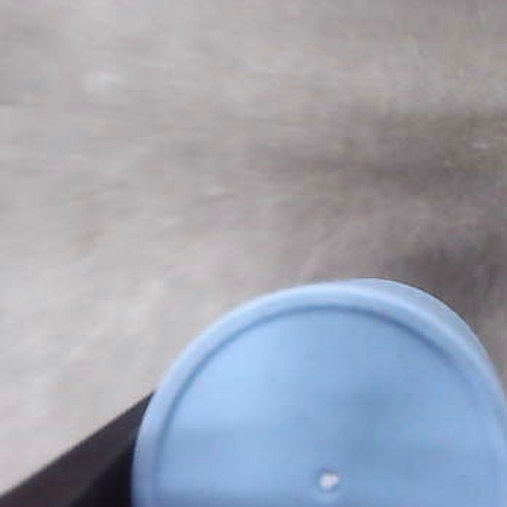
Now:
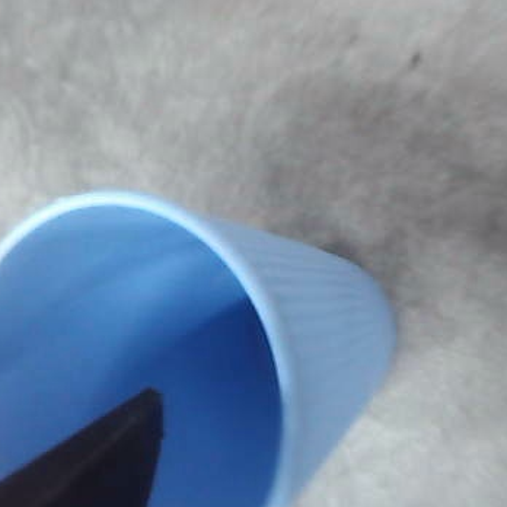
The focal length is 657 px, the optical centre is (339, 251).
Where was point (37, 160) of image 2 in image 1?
out of view
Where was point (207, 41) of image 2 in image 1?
out of view
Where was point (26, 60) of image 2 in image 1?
out of view
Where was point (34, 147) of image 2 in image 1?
out of view
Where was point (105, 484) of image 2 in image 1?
on the gripper
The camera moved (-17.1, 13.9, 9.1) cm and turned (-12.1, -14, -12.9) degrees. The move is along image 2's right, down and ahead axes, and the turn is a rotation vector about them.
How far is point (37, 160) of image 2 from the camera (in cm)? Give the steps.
In image 1: out of view, so can't triangulate
Depth by eye ≈ 27.5 cm
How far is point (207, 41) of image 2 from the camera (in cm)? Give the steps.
In image 1: out of view, so can't triangulate
Depth by eye ≈ 24.5 cm
